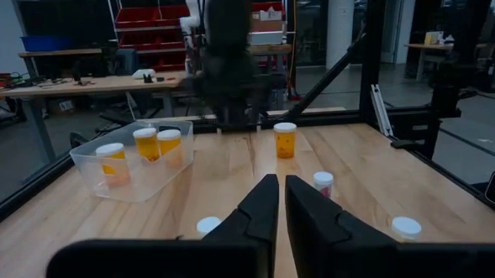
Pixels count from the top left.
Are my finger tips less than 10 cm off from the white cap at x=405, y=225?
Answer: No
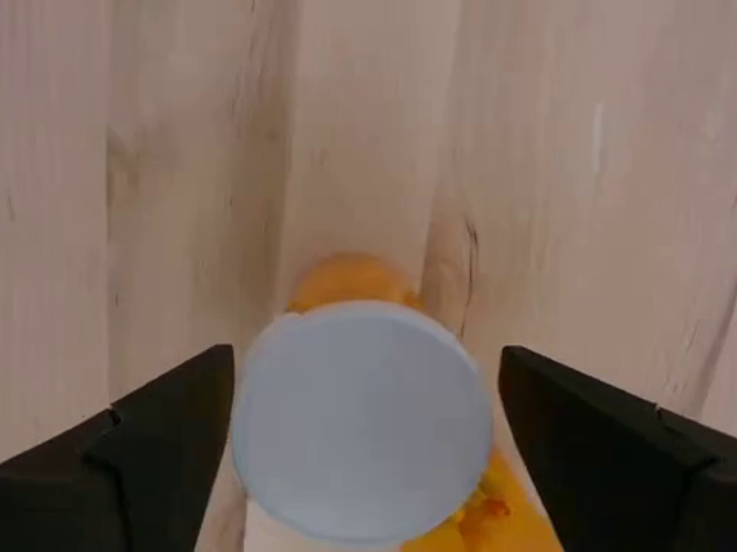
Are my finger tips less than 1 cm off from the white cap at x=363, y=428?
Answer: No
